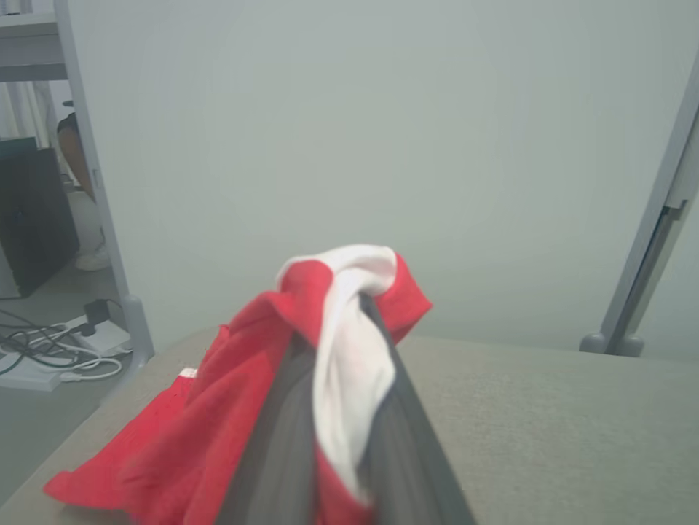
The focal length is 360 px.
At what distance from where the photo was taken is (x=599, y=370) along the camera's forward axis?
37.3 centimetres

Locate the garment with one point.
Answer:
[228, 407]

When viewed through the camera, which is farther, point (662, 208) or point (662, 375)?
point (662, 208)

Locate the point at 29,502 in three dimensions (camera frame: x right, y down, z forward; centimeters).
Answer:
(-22.1, 16.5, 22.4)

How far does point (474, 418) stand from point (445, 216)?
400mm

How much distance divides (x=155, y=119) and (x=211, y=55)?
15.1 centimetres

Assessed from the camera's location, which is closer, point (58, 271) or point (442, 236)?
point (442, 236)

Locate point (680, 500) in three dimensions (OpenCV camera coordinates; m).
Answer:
(0.228, 0.163, 0.227)

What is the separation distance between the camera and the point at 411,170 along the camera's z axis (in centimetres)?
61.0

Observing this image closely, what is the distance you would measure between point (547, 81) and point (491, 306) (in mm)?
386

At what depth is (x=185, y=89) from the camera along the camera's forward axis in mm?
595

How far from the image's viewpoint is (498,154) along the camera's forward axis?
0.586 m

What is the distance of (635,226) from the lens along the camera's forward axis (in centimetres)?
60.0

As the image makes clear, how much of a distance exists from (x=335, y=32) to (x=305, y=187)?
23.9 cm

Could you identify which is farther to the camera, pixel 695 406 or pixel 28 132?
pixel 28 132

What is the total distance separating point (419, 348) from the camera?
404 mm

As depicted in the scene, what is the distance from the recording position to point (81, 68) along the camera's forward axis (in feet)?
1.955

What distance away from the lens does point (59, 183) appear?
152.3 centimetres
